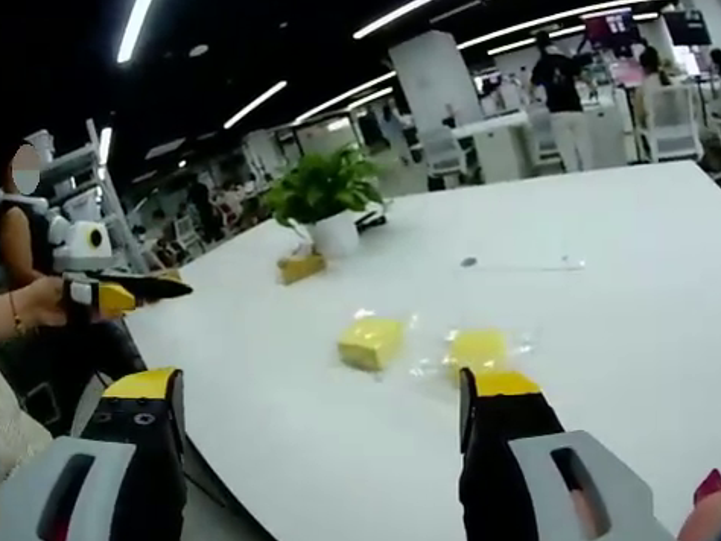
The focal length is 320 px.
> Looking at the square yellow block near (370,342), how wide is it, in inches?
4in
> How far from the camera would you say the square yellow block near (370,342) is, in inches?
18in
